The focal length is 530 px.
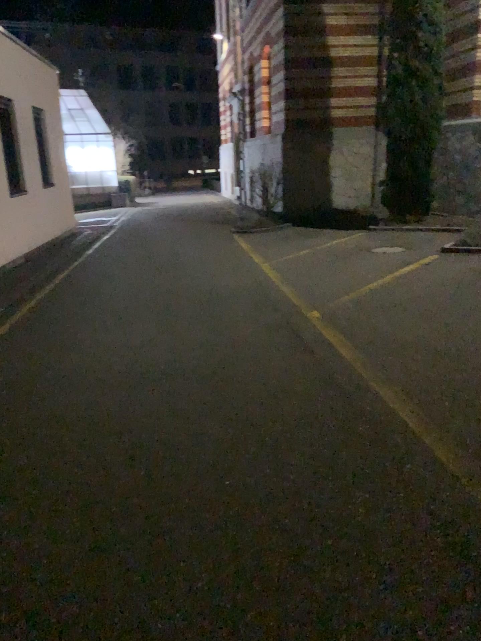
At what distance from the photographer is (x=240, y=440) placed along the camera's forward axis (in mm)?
2994

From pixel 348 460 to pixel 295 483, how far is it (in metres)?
0.33

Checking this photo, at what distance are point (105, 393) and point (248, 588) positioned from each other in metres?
2.07

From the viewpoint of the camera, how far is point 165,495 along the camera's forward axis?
2.53 m

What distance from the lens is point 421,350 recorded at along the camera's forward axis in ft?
13.4

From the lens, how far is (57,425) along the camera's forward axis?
328 cm

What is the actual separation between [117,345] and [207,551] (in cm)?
276

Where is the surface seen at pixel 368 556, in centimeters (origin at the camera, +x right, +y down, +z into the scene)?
(50, 94, 207)

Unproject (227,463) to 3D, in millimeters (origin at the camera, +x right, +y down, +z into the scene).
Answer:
(-60, 784, 2779)

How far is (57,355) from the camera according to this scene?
4.51 meters

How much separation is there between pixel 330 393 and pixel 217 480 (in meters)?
1.16

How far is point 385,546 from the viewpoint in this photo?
211 cm

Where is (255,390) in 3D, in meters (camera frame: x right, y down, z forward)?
(0.11, 0.53, 3.62)

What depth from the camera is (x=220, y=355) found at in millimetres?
4293

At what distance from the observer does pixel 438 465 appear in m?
2.56

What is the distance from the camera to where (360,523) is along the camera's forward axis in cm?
225

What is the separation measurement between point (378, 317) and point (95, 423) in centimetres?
277
